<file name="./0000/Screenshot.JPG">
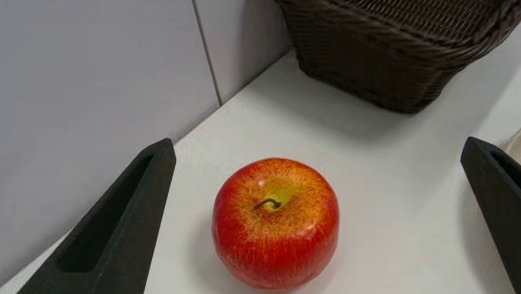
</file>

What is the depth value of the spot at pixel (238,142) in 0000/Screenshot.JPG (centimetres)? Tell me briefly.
Estimated at 35.7 centimeters.

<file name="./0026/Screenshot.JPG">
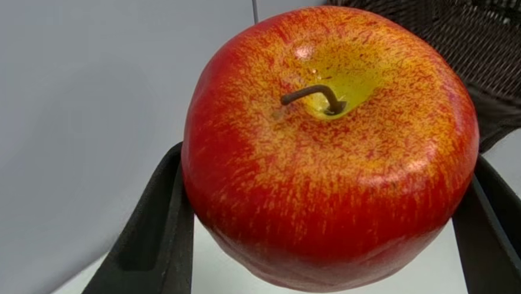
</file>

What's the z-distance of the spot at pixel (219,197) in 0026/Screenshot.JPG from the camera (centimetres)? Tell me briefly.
The depth is 7.9 centimeters.

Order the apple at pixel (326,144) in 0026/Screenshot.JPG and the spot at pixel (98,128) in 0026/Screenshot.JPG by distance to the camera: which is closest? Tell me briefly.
Pretty sure it's the apple at pixel (326,144) in 0026/Screenshot.JPG.

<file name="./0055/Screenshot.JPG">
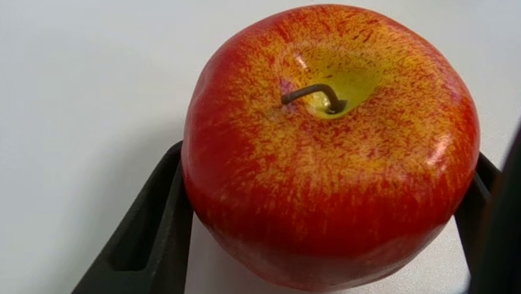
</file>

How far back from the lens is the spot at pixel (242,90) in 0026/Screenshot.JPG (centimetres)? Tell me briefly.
Roughly 8.7 centimeters.

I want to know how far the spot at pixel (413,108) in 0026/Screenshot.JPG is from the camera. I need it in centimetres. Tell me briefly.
Looks like 7.9 centimeters.

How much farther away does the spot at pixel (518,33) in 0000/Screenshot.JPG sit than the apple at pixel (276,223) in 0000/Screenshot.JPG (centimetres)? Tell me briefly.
18.5 centimeters, approximately.

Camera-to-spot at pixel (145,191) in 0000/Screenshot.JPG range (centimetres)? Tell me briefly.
Estimated at 9.8 centimeters.

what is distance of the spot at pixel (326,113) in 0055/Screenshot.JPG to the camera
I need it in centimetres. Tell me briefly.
The depth is 8.4 centimeters.

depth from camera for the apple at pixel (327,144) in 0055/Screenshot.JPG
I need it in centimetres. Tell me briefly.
It's roughly 7.5 centimeters from the lens.

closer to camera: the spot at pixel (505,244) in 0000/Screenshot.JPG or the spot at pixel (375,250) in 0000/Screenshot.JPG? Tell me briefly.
The spot at pixel (505,244) in 0000/Screenshot.JPG sits closer.

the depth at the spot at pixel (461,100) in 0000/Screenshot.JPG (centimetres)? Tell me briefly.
The spot at pixel (461,100) in 0000/Screenshot.JPG sits about 34.9 centimeters away.

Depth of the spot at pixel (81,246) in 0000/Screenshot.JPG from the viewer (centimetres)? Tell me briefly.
I'd estimate 8.4 centimeters.

